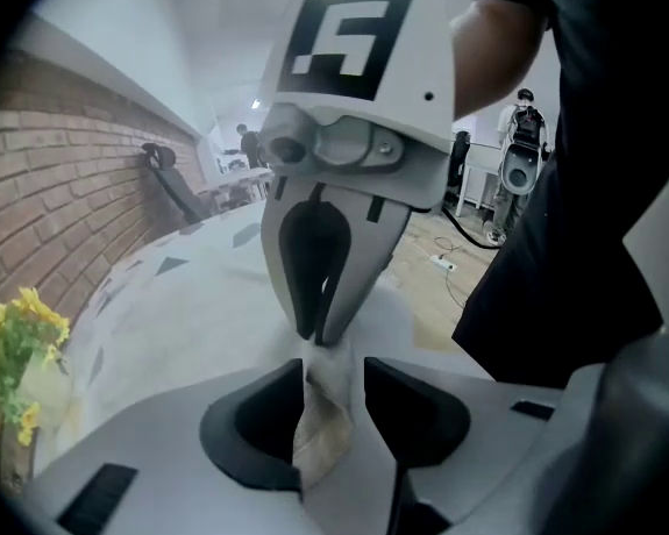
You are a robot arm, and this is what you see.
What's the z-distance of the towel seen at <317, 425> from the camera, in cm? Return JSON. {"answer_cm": 8.6}
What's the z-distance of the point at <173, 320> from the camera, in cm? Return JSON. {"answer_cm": 16.1}
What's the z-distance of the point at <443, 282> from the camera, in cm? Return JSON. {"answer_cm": 114.6}
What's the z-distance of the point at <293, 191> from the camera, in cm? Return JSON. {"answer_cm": 11.6}
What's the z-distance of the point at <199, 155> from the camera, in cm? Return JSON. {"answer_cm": 186.9}
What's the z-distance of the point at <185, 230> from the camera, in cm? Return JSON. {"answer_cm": 41.4}
